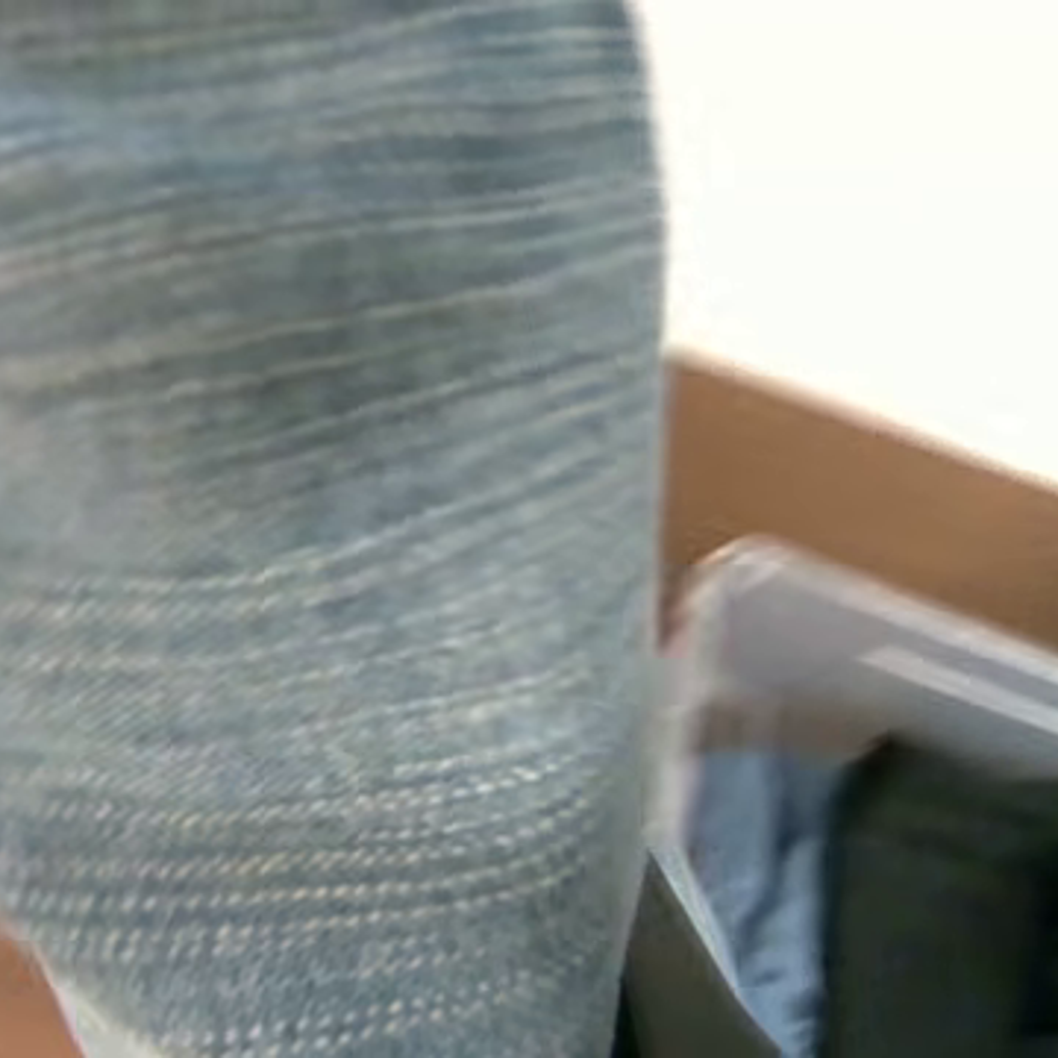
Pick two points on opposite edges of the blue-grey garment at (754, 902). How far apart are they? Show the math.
Physical size ~ 5.4 cm
Edge pixels: (708, 899), (822, 908)
Size in the image = sqrt((822 - 708)**2 + (908 - 899)**2) = 114 px
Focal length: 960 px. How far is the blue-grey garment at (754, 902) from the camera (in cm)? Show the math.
Distance from the camera = focal length * physical size / size in the image = 960 * 5.4 / 114 = 45.5 cm
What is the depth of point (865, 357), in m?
0.620
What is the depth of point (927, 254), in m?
0.540
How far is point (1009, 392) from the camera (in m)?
0.617
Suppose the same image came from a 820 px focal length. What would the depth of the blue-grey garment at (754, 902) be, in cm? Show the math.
Distance from the camera = focal length * physical size / size in the image = 820 * 5.4 / 114 = 38.8 cm
